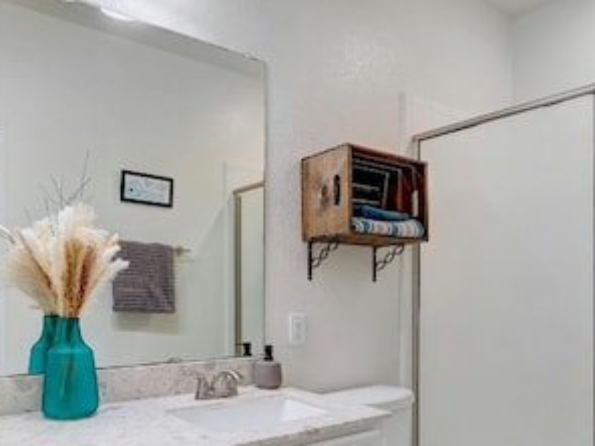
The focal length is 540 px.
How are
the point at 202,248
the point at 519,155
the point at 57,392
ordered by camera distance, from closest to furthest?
the point at 57,392, the point at 202,248, the point at 519,155

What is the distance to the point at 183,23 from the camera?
178 centimetres

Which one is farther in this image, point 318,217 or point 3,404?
point 318,217

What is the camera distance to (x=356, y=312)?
2.14m

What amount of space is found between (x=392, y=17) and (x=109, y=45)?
1271 millimetres

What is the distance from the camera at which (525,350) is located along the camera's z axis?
2.04 meters

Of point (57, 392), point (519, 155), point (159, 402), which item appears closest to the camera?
point (57, 392)

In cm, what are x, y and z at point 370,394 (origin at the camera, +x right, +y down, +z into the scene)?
(27, 65, 195)

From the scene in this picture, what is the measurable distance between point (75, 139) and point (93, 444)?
2.85ft

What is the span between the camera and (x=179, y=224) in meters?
1.70

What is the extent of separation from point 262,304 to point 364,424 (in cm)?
62

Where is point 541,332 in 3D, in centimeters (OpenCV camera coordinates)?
(89, 42, 201)

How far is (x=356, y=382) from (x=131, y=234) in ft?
3.53

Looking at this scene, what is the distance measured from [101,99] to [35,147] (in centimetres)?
25

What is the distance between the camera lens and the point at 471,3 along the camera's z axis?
2.81 meters

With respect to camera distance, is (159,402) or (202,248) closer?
(159,402)

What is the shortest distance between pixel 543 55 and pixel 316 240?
1.71m

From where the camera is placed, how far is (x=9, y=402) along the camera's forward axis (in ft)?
4.16

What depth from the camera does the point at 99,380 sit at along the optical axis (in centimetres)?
143

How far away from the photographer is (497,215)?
7.27ft

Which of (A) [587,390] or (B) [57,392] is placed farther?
(A) [587,390]

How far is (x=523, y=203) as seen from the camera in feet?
7.01

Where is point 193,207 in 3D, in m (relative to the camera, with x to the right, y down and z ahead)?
(-0.34, -0.04, 1.74)
